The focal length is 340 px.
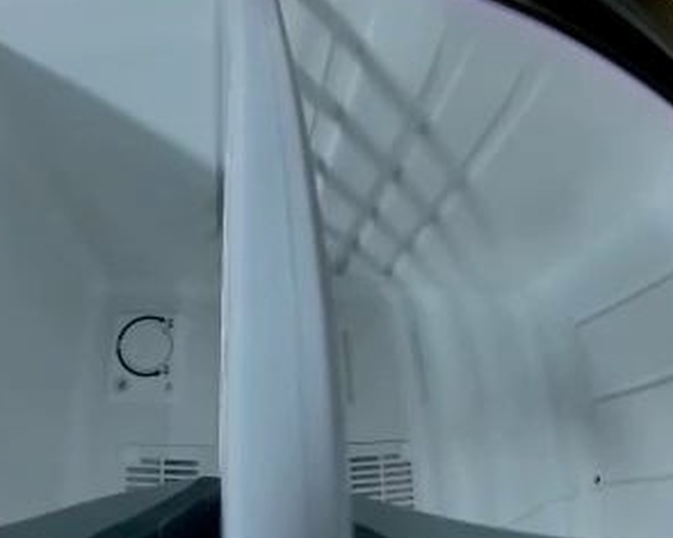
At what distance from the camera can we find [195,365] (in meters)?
0.20

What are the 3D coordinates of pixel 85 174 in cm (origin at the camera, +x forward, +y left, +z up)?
(12.4, 10.7, 4.6)

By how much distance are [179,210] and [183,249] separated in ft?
0.10

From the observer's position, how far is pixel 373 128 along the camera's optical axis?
15.5cm

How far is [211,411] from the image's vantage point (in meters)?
0.19

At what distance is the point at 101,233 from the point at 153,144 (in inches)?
2.29

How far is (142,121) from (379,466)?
0.23 meters

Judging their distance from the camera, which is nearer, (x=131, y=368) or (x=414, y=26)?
(x=414, y=26)

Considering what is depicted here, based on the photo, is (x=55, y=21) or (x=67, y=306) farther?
(x=67, y=306)

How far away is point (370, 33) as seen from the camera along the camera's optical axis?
0.13m

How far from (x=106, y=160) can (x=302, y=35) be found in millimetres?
96

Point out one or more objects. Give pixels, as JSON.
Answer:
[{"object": "white band", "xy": [263, 304]}]

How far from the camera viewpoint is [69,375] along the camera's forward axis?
0.14 m

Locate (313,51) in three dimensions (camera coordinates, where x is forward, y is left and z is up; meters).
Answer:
(0.128, 0.005, 0.086)

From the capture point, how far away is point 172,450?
0.573 feet

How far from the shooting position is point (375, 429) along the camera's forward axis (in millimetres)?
208

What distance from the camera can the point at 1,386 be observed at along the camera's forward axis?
9.7 centimetres
